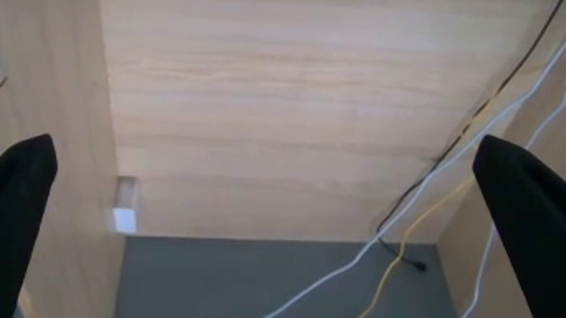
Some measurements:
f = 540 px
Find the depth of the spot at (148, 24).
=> 84.6 cm, roughly.
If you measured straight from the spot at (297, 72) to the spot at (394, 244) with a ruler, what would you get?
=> Best guess: 55.8 cm.
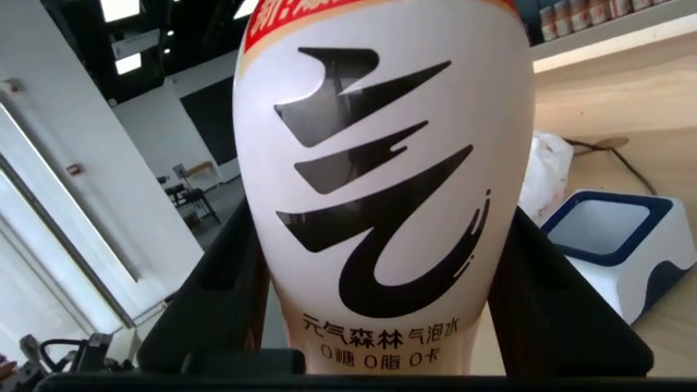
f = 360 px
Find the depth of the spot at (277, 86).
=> 6.4 cm, roughly.
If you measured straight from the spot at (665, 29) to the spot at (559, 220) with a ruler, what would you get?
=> Best guess: 27.3 cm.
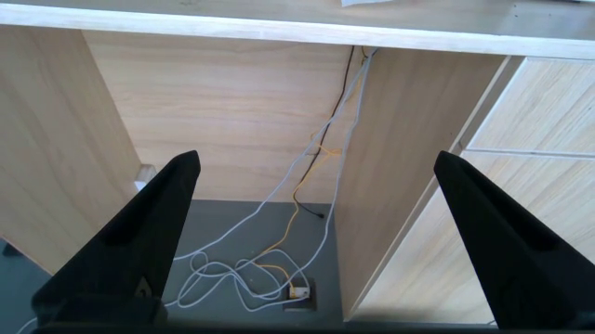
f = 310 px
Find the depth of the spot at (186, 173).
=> 10.7 cm, roughly.
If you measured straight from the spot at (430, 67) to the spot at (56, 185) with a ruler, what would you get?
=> Best guess: 83.4 cm.
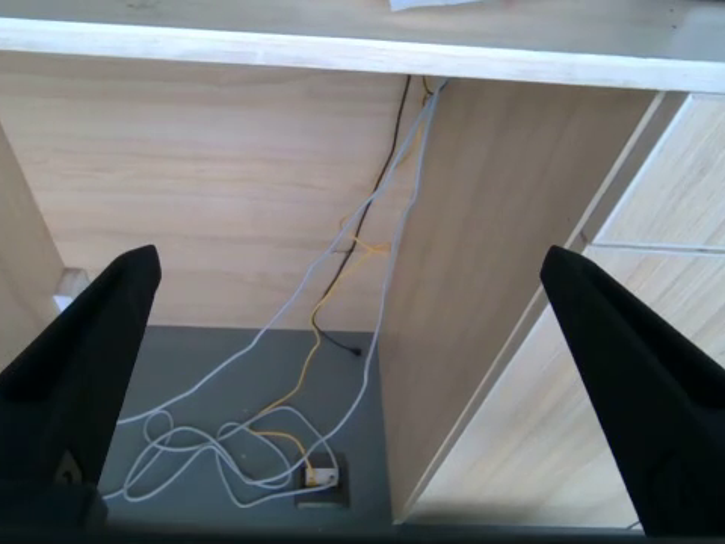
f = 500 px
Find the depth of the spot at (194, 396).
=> 113.9 cm, roughly.
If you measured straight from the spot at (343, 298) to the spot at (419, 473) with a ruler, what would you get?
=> Best guess: 46.1 cm.
